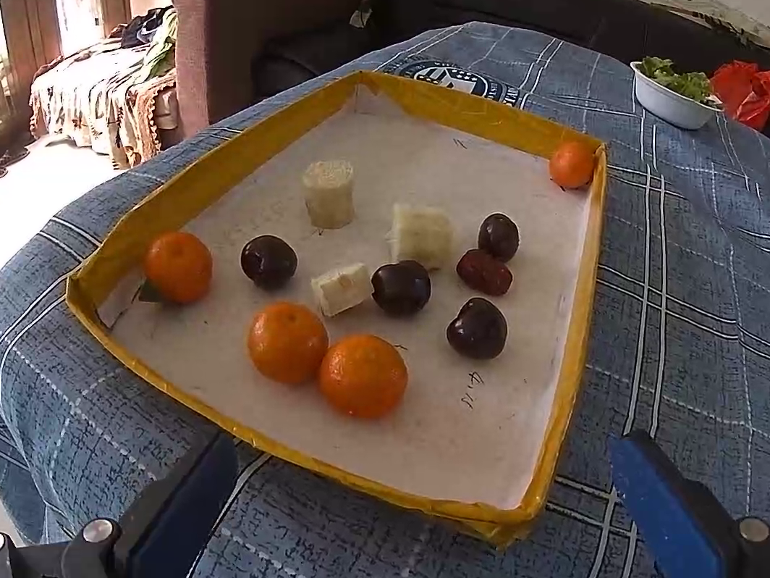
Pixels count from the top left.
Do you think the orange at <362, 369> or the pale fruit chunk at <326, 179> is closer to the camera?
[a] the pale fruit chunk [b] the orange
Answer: [b]
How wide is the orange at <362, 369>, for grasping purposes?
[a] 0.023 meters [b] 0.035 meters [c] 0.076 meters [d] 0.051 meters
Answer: [b]
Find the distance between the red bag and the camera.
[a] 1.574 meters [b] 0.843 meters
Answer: [b]
